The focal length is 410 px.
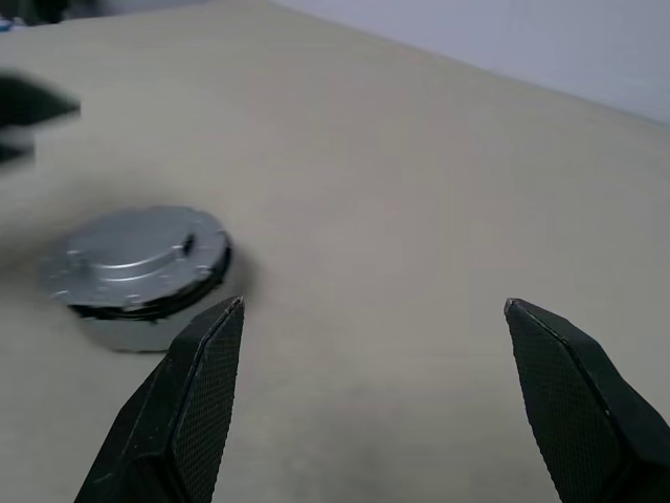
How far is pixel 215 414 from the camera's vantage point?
3.06 inches

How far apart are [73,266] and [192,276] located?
59 millimetres

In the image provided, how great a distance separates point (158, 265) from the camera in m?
0.200

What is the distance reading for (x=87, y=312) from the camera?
191mm

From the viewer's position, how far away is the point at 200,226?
0.223m

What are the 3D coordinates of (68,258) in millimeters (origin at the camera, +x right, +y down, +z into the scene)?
(-129, 5, 205)

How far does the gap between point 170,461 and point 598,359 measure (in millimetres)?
73

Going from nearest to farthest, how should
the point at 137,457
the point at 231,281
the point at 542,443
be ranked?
the point at 137,457, the point at 542,443, the point at 231,281

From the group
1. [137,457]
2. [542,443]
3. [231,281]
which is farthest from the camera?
[231,281]

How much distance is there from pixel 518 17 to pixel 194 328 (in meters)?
0.634

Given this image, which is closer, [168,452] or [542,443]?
[168,452]

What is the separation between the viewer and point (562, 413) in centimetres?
7.6

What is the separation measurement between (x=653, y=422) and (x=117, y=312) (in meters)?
0.192

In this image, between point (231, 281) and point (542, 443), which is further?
point (231, 281)

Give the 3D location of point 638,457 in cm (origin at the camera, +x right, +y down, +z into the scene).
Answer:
(4.5, 3.0, 5.9)

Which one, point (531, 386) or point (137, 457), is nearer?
point (137, 457)

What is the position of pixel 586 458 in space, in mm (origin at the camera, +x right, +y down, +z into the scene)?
(43, 35, 68)

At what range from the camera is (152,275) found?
198 millimetres

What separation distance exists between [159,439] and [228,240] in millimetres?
167

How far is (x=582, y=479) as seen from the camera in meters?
0.069

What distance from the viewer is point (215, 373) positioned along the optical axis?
0.261 ft

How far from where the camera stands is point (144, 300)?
0.189 meters
